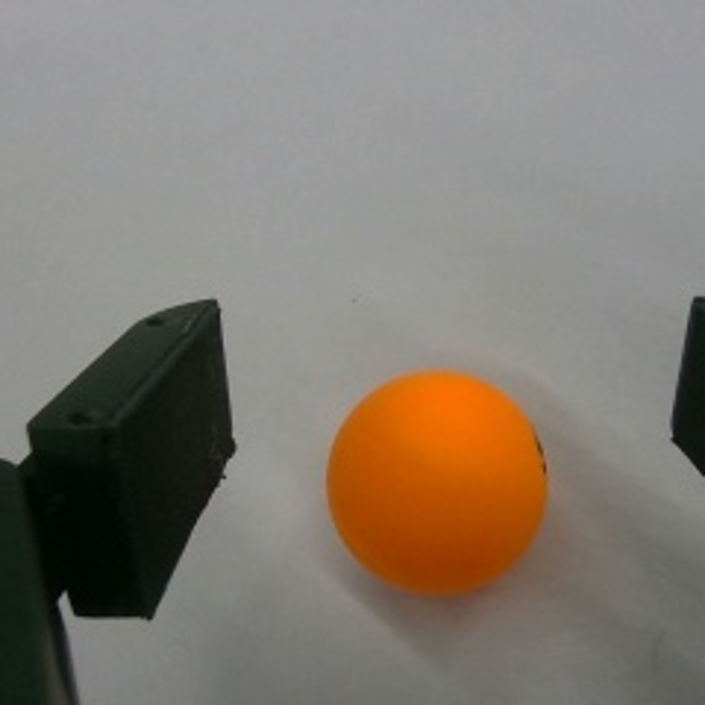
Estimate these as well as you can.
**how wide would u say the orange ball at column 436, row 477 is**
4 cm

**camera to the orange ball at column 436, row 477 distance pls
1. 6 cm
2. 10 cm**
2

